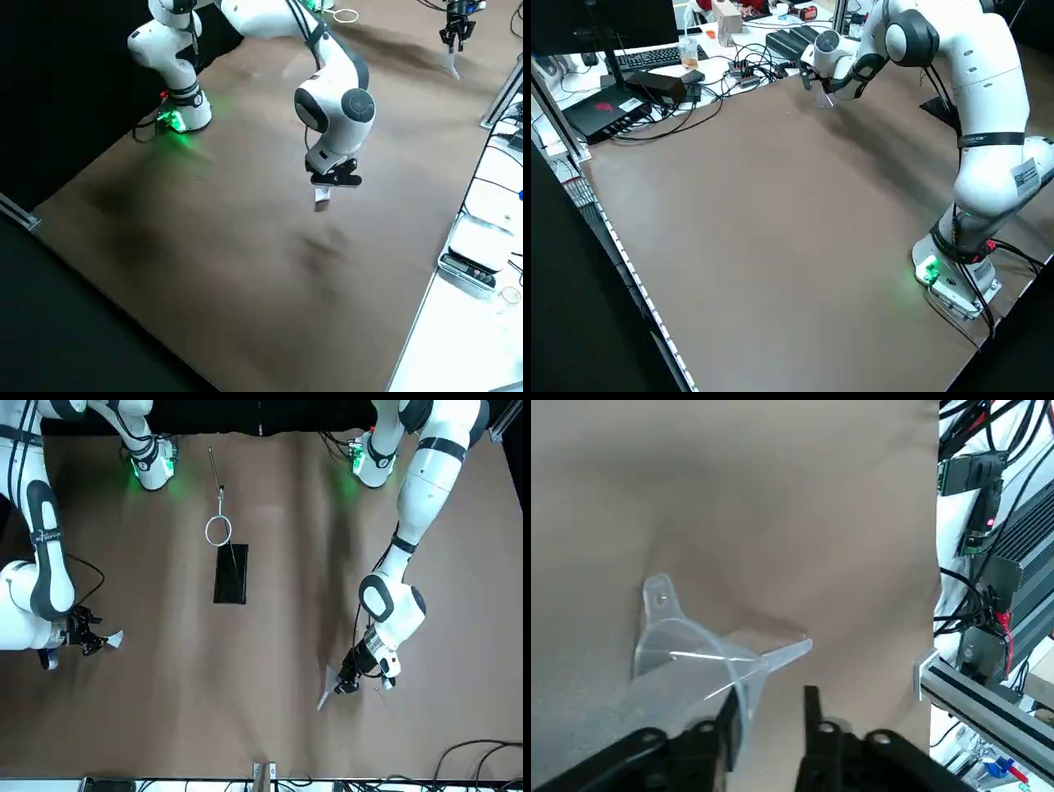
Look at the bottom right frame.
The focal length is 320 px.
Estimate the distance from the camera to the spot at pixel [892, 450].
0.238 m
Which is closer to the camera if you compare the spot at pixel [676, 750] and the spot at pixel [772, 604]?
The spot at pixel [676, 750]
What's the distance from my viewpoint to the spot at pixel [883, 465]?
0.239 m
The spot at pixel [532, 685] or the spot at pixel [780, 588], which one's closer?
The spot at pixel [532, 685]
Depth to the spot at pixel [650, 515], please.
0.159 m
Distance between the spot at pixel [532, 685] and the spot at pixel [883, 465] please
0.260 m
